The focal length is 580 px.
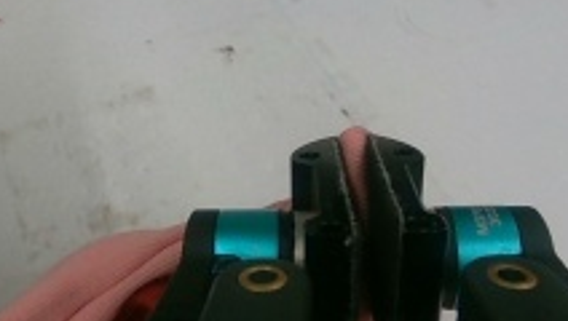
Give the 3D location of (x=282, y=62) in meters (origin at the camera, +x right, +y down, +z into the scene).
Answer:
(0.000, -0.050, 0.306)

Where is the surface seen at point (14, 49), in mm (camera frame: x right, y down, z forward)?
(-143, -59, 314)

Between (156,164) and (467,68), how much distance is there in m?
0.164

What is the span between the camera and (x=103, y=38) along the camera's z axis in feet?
1.052

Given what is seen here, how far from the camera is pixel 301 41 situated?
31.7cm

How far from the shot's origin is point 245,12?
13.20 inches

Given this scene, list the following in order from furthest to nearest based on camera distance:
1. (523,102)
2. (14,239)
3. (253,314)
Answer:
(523,102) > (14,239) > (253,314)

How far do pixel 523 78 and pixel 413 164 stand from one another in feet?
0.722

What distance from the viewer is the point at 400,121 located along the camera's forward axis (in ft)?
0.909

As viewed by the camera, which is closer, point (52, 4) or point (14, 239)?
point (14, 239)

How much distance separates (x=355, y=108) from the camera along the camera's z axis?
28.3 centimetres

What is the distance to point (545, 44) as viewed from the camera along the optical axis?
313mm

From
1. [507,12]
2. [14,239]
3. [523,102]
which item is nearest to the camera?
[14,239]

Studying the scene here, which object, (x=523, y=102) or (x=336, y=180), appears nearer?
(x=336, y=180)

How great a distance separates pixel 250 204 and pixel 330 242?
0.530 ft

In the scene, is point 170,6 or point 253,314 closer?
point 253,314

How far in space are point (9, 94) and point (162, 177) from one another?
9.8 centimetres

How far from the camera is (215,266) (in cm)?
8.8

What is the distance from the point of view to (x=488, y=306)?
0.224 feet

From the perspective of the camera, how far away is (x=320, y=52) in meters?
0.311

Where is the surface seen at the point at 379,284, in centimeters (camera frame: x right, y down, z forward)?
(1.6, 2.1, 9.7)

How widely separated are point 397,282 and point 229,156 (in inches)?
7.21

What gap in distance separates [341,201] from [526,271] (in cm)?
3.1
